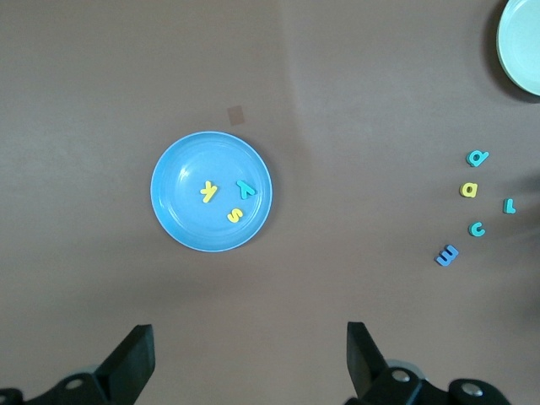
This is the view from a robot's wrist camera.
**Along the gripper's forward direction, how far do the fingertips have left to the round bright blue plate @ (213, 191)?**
39.1 centimetres

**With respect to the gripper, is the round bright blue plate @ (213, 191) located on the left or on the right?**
Left

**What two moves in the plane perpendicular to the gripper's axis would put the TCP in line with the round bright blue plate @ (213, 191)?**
9.0 centimetres to the left and 5.2 centimetres up

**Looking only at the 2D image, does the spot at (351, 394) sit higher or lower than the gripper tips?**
Lower

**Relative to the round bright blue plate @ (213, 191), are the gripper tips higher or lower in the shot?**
Lower

